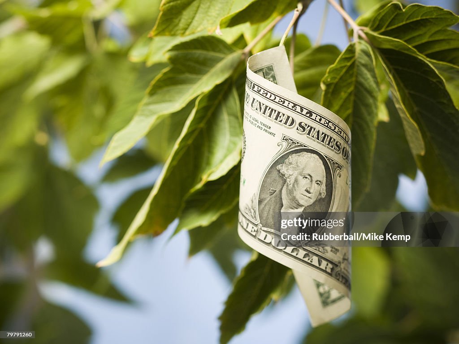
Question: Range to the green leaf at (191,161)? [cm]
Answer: Roughly 28.1 cm

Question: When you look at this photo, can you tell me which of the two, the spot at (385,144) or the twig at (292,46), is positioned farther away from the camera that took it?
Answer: The spot at (385,144)

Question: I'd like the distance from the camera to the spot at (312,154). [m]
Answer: Roughly 0.251 m

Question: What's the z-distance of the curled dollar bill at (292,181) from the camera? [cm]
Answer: Roughly 25.2 cm

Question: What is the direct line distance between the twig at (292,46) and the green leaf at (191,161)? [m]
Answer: Roughly 0.066 m

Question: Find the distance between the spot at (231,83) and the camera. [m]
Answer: Roughly 0.284 m

